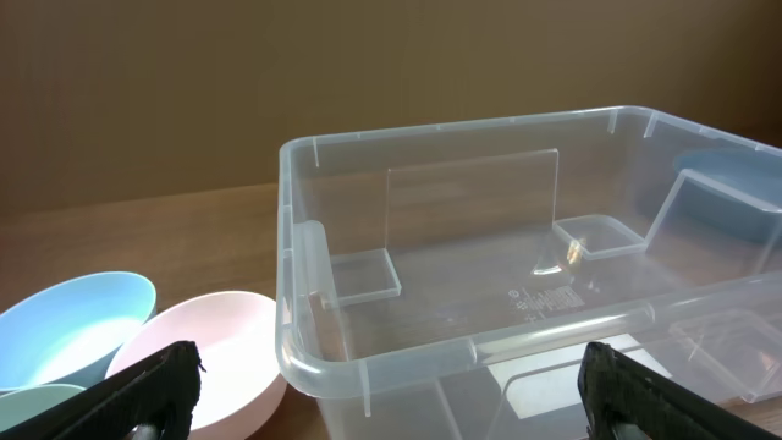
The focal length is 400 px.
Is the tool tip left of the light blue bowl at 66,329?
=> Nope.
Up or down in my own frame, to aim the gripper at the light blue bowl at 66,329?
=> Down.
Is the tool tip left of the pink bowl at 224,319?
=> Nope.
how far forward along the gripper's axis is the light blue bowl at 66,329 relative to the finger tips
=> 18.6 centimeters.
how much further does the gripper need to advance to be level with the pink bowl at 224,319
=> 17.4 centimeters.
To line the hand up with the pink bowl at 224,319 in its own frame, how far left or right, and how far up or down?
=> Left by 13.2 centimeters and down by 13.4 centimeters.
